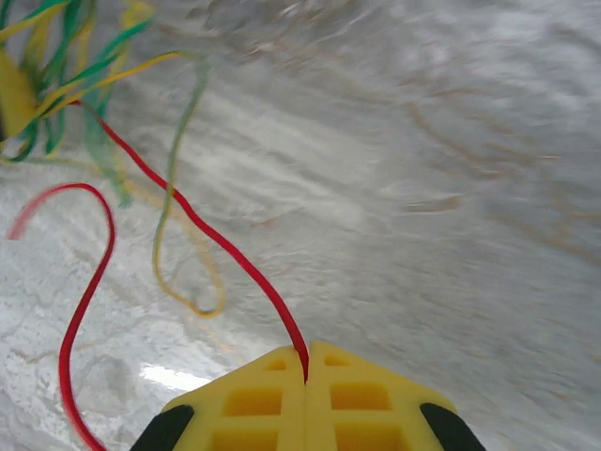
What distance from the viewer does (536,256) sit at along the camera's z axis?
6.13 inches

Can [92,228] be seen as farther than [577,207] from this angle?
Yes

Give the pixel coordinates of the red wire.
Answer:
[198,222]

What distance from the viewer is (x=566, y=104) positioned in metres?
0.16

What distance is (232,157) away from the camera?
182mm

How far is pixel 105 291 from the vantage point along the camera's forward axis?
184 millimetres

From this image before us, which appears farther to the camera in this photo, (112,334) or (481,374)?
(112,334)

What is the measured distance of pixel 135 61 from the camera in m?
0.20

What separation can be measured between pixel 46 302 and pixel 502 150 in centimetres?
23.6

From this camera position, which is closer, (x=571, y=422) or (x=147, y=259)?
(x=571, y=422)

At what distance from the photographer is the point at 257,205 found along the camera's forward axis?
17.7 centimetres

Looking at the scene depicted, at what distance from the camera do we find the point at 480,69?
0.17 meters

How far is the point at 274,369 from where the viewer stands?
80 millimetres

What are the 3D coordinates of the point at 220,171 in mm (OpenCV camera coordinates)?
(-41, -27, 182)

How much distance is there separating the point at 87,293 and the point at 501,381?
0.651 feet

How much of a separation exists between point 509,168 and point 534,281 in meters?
0.05

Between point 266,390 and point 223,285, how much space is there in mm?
108

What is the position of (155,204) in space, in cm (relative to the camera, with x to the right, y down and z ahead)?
(-7.4, -1.1, 18.6)
